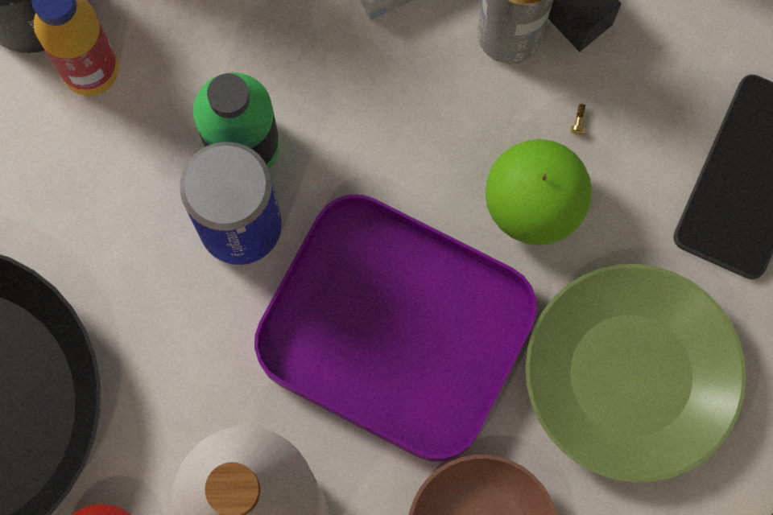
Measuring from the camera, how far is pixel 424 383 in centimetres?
116.2

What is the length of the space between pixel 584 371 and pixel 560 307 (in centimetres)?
5.3

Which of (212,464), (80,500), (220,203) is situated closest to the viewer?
(212,464)

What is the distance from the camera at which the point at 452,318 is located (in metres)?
1.17

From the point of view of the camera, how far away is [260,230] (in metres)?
1.11

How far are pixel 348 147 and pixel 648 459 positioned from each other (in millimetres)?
341

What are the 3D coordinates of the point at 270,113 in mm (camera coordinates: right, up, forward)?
(-87, 108, 1120)

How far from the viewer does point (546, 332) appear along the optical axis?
115.5 cm

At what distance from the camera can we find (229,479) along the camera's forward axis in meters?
0.84

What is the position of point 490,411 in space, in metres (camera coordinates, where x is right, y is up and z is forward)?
(0.081, -0.119, 1.160)

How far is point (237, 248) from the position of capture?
44.31 inches

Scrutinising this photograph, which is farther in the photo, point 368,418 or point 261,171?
point 368,418

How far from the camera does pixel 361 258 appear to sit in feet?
3.88

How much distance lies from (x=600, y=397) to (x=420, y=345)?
0.474 ft

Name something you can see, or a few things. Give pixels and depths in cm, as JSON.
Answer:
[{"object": "bottle", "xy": [237, 114], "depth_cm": 109.1}, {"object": "plate", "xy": [635, 372], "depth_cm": 116.3}]

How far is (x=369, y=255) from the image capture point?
3.885 feet

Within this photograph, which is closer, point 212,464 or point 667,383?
point 212,464

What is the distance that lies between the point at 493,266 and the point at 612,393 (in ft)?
0.44
